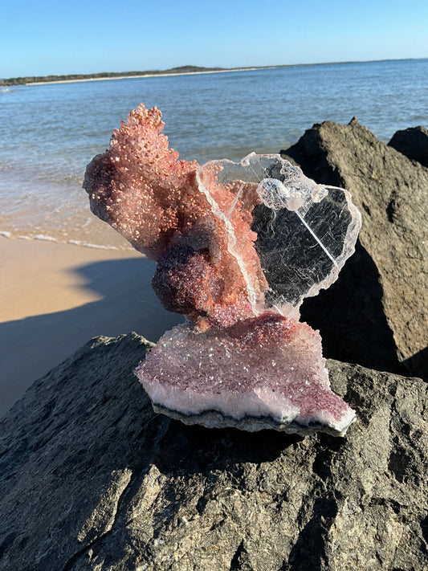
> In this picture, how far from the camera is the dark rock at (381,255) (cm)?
95.2 centimeters
